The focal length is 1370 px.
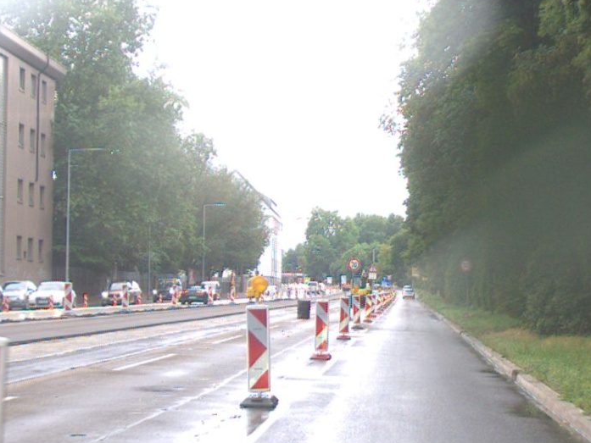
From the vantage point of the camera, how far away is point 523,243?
43.7 metres

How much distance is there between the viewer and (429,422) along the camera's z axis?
52.8 feet

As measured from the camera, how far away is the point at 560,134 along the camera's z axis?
146 feet

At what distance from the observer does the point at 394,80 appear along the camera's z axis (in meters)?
68.2

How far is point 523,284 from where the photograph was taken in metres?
43.9

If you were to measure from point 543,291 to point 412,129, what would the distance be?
85.9 feet

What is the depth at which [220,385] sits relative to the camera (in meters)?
22.0

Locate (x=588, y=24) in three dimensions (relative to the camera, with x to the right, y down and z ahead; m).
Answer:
(4.72, -3.05, 21.88)

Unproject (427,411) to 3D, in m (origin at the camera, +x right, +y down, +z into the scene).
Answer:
(1.71, 2.33, 17.54)

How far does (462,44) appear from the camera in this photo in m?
45.3

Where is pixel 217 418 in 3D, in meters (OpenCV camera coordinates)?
(-0.92, 2.24, 16.46)

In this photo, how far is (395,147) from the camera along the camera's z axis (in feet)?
219

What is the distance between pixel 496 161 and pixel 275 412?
91.3 ft

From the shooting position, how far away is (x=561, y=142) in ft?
141
